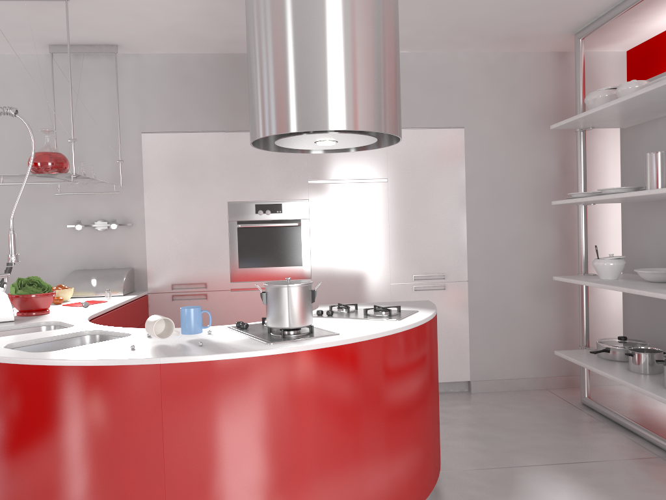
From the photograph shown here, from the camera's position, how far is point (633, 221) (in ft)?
13.0

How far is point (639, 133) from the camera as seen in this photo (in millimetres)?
3861

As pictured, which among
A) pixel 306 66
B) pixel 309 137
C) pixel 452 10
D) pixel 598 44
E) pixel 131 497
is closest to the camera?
pixel 131 497

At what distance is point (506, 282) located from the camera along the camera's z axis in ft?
14.6

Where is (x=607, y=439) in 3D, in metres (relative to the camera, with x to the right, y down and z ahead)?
(1.61, 1.12, 3.40)

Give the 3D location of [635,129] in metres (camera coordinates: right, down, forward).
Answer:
(2.05, -0.81, 3.90)

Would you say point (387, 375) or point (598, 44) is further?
point (598, 44)

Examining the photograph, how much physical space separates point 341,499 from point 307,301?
73 centimetres

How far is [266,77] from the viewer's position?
223 centimetres

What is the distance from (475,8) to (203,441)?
294 centimetres

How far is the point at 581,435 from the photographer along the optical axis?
3472mm

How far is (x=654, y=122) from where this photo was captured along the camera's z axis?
3704 mm

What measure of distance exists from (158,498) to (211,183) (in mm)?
2701

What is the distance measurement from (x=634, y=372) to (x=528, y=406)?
93 cm

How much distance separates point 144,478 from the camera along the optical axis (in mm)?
1888

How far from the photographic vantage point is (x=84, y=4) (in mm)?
3272

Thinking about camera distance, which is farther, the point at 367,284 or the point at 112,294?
the point at 367,284

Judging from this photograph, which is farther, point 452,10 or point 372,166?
point 372,166

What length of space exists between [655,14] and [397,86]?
2425mm

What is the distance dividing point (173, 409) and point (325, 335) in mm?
600

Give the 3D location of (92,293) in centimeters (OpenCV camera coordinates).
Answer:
(-162, 30, 388)

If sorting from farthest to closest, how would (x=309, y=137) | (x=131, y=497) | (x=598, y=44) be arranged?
(x=598, y=44)
(x=309, y=137)
(x=131, y=497)

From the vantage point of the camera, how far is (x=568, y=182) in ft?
14.7
